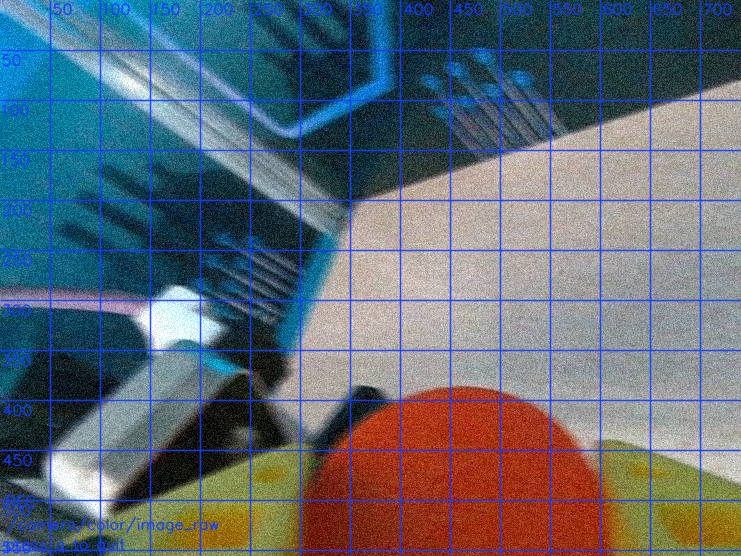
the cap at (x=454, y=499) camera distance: 78 millimeters.
